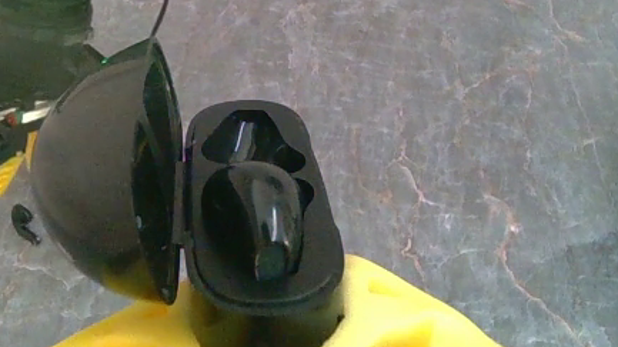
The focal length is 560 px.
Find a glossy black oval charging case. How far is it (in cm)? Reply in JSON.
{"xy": [296, 144], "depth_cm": 9.5}
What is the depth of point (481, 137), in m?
0.456
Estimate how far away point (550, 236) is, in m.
0.395
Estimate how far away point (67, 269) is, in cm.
37.7
